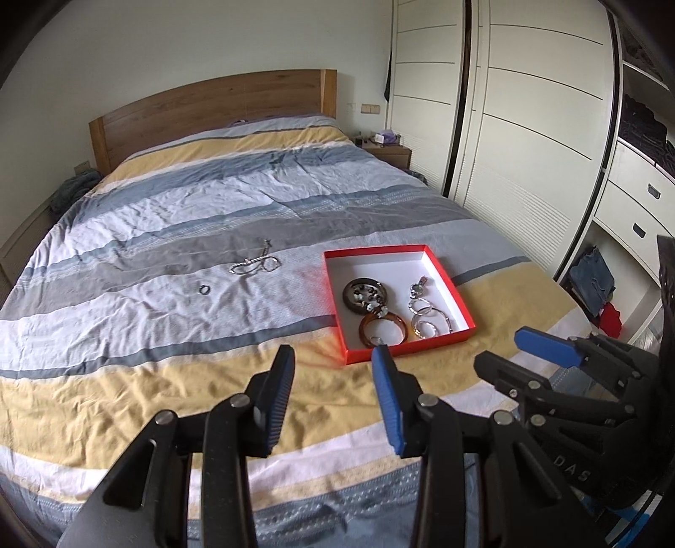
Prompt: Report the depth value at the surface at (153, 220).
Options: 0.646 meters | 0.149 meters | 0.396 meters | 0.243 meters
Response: 0.646 meters

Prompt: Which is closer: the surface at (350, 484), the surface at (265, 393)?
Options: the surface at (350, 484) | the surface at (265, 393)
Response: the surface at (265, 393)

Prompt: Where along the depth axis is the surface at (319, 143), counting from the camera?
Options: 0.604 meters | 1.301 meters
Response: 1.301 meters

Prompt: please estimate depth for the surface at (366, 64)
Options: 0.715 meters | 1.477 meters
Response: 1.477 meters

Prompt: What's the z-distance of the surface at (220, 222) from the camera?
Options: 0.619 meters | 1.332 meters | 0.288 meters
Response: 0.619 meters

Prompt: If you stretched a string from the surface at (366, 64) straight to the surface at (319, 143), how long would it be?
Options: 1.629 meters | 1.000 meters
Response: 1.000 meters

